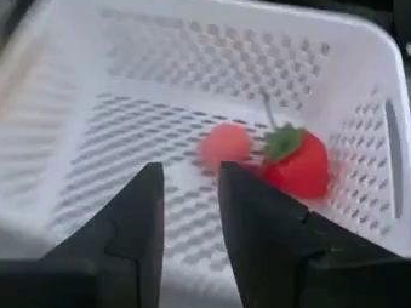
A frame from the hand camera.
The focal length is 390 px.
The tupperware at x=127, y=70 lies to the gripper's left.
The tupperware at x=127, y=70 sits 10.9 inches from the camera.
